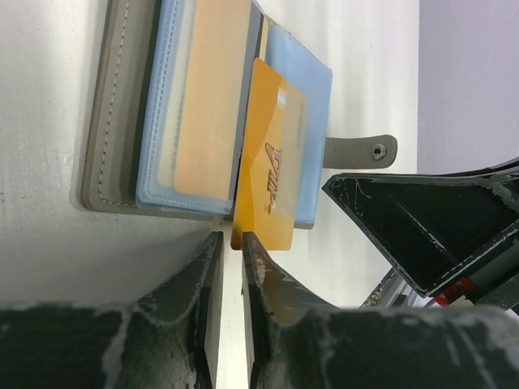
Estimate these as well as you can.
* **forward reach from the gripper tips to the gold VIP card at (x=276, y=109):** 6 cm.
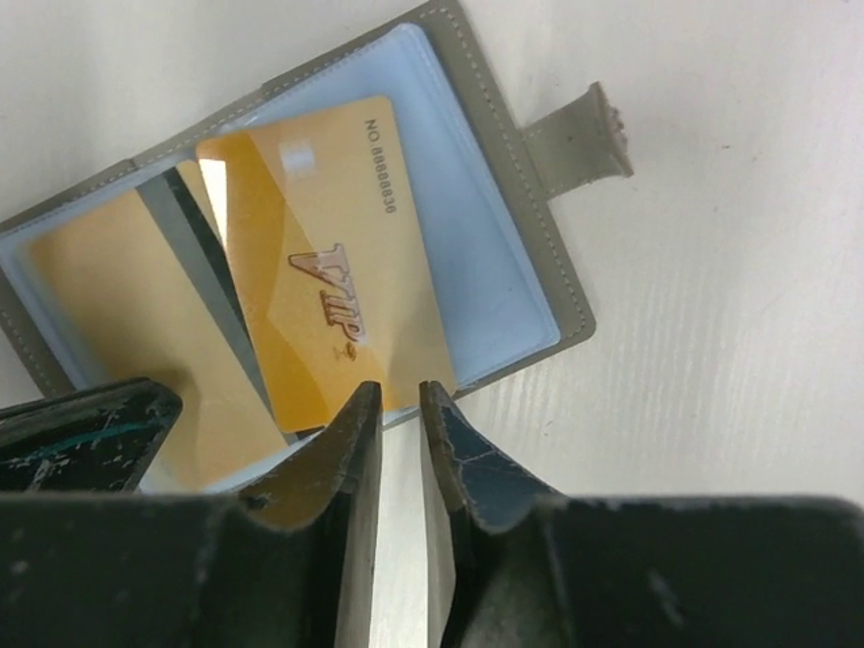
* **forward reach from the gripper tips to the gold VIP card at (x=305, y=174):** 5 cm.
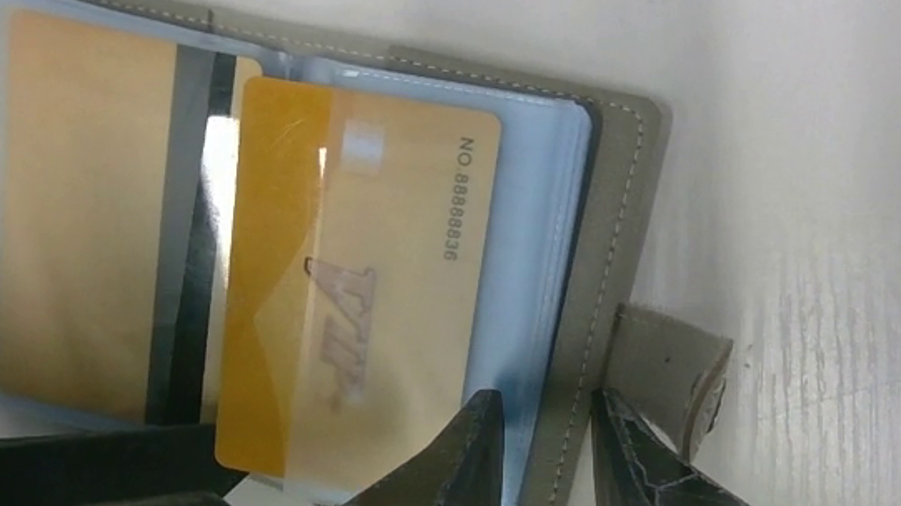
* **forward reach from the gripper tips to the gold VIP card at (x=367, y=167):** 3 cm.
